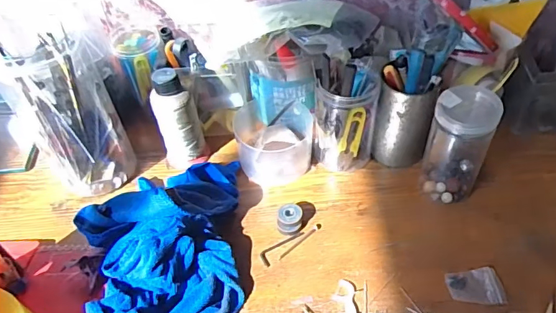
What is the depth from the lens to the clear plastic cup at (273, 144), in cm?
57.6
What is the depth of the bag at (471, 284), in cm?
46.1
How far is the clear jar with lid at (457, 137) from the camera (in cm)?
50.1
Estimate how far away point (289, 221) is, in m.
0.507
